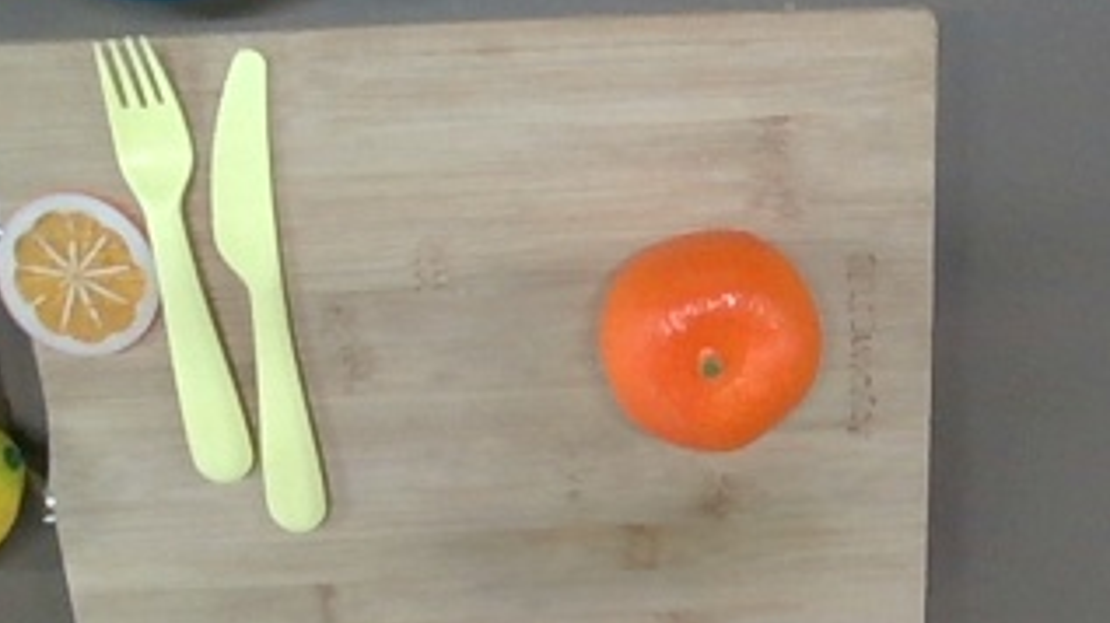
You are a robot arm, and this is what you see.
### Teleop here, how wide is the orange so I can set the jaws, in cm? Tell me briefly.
The orange: about 7.1 cm.

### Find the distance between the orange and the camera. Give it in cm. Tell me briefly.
Somewhere near 43.5 cm.

